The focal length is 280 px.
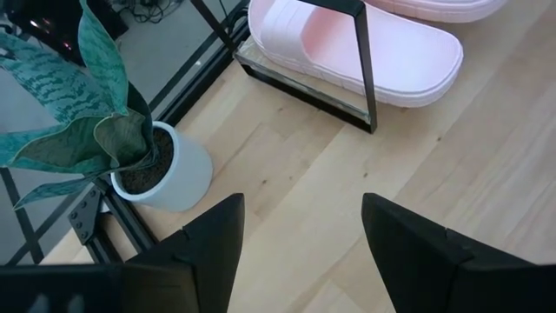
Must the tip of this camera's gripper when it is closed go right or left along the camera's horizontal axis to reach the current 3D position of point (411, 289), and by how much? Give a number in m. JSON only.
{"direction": "right", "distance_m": 0.025}

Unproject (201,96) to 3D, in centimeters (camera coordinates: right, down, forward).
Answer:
(-11.9, -9.5, 42.8)

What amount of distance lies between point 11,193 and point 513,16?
2.633 m

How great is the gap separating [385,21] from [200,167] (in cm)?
26.2

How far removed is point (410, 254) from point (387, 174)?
241mm

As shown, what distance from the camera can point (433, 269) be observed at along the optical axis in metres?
0.065

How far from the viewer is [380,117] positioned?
12.78 inches

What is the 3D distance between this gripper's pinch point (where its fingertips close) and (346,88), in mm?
207

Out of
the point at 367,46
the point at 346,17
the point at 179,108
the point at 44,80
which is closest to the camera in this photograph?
the point at 367,46

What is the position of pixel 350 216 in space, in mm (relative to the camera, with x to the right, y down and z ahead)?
(75, 61, 300)

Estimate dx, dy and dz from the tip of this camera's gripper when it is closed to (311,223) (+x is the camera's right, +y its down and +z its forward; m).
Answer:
(0.024, 0.051, 0.202)

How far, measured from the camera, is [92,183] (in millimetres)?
420

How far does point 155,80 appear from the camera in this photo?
178.2cm

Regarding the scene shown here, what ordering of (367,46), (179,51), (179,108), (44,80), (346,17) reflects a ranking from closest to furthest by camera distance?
(367,46) → (44,80) → (346,17) → (179,108) → (179,51)

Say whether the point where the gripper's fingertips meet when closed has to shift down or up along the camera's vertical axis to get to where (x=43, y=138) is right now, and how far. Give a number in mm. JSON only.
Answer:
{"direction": "up", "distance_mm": 32}

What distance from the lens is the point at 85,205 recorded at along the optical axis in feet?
1.317

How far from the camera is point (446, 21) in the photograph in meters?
0.263

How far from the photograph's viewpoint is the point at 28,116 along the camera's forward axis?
2.138 meters

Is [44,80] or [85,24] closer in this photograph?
[85,24]

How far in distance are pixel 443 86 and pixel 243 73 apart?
10.64 inches

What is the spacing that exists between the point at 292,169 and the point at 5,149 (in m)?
0.265

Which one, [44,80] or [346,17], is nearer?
[44,80]

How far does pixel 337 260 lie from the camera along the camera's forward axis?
28.9 centimetres

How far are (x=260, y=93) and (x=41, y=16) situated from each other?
86.45 inches

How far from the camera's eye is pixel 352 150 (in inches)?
12.72

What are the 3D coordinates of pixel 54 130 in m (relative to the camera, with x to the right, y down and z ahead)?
(-0.191, -0.024, 0.235)

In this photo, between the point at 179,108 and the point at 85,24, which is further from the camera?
the point at 179,108
